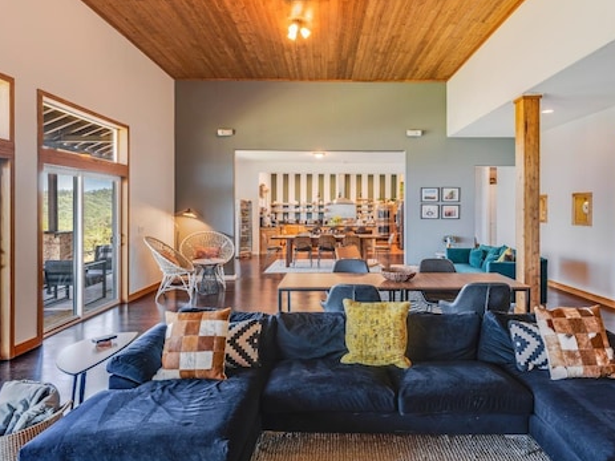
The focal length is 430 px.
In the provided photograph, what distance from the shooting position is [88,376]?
3.95 metres

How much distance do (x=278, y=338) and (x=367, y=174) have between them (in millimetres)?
13571

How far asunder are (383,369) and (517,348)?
36.7 inches

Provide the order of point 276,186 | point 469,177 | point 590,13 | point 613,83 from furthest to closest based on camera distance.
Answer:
point 276,186 > point 469,177 > point 613,83 > point 590,13

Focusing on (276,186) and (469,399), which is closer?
(469,399)

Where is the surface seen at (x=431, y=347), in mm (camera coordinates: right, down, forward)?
(897, 841, 3111)

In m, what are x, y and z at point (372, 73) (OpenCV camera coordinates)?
(1.26, -3.02, 8.16)

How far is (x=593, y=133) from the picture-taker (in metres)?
6.68

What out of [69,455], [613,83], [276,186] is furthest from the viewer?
[276,186]

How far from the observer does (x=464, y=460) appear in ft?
8.23

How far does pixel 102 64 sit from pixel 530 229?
6134 mm

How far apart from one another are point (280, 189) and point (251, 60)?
346 inches

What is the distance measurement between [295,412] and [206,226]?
6.68 metres

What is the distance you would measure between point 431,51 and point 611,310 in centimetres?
486

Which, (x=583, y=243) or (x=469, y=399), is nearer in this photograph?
(x=469, y=399)

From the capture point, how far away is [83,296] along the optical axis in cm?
599

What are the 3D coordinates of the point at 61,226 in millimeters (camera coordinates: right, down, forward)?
(-3069, -59, 5610)

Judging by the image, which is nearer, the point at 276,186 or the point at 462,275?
the point at 462,275

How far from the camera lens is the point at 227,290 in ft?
25.7

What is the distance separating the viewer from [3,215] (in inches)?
172

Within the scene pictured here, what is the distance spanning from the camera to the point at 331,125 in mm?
8682

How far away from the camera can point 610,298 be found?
6.41 meters

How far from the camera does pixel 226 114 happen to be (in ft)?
28.7
